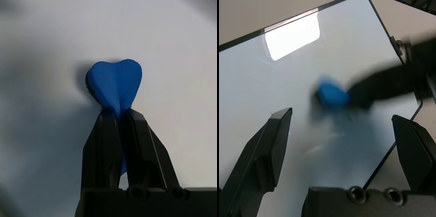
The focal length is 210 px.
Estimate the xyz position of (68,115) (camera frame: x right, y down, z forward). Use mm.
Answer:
(-33, 6, 175)

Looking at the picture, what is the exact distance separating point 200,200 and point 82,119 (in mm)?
122

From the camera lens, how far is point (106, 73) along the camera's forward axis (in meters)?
0.141

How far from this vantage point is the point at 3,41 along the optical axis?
0.182 meters

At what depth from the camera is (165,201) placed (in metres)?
0.066

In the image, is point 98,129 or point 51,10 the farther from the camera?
point 51,10

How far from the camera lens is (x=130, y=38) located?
6.67 inches

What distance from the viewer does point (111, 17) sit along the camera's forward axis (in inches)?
6.74

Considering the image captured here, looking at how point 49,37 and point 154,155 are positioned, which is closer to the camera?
point 154,155

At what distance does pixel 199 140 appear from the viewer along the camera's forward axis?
16.1 cm

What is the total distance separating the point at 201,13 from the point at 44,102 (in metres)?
0.147

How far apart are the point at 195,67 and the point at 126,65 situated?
0.059 m

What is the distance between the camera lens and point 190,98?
16.3 centimetres

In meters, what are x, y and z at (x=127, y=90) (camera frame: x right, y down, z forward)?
(0.013, -0.012, 0.136)

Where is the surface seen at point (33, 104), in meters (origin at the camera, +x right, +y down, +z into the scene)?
(-0.063, -0.004, 0.178)

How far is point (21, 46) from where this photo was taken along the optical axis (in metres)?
0.180

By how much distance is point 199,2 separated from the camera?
0.164m

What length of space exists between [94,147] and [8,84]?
124 millimetres

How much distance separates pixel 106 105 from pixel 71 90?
5.4 cm

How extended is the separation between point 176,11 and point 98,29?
0.065m

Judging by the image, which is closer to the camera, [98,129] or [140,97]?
[98,129]
